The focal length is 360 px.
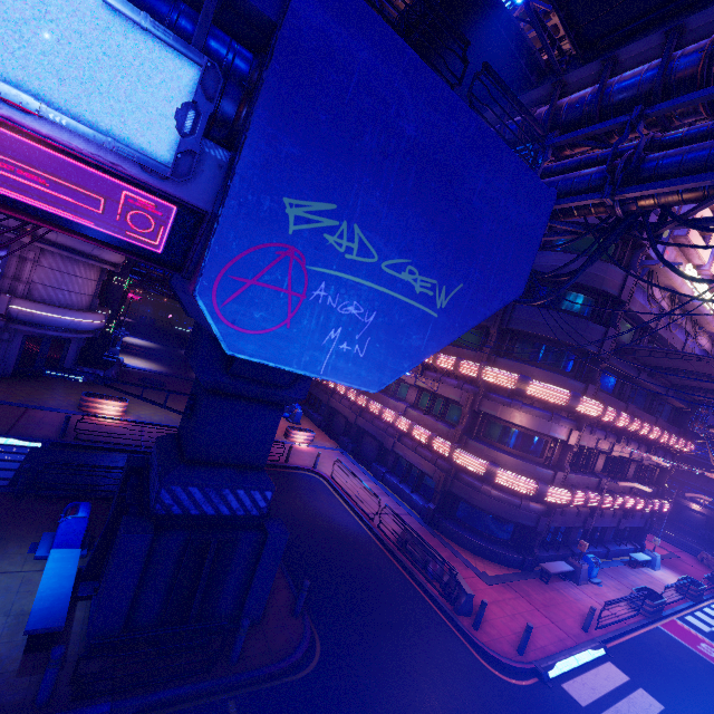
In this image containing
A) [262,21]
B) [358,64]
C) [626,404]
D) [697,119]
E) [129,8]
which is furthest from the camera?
[626,404]

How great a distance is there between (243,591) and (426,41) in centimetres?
1338

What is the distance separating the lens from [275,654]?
9.16 meters

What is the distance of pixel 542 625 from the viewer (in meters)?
14.3

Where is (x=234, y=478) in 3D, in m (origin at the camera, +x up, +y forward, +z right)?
(-3.21, 9.46, -3.24)

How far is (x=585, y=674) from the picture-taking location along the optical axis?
12602 mm

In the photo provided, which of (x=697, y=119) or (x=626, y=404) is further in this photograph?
(x=626, y=404)

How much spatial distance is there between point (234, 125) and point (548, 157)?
1017 centimetres

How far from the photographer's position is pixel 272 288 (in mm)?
5938

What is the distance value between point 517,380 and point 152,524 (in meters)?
16.1

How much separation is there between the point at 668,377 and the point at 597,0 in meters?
20.9

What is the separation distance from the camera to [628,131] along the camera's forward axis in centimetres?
949

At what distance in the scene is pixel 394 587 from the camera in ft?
45.3

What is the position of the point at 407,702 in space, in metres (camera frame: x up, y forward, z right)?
(-9.00, 9.30, 1.32)

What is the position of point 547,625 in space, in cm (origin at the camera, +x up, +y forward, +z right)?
(-1082, 1439, 767)

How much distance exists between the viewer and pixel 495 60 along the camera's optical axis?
485 inches

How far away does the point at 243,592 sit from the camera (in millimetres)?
9625

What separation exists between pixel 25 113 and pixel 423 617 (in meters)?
16.1

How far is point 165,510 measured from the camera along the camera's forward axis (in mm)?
8633

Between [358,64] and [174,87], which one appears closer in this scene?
[174,87]

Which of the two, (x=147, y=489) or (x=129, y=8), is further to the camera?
(x=147, y=489)

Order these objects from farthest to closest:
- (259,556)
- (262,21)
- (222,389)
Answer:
(259,556)
(222,389)
(262,21)

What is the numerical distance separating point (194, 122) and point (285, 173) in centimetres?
137
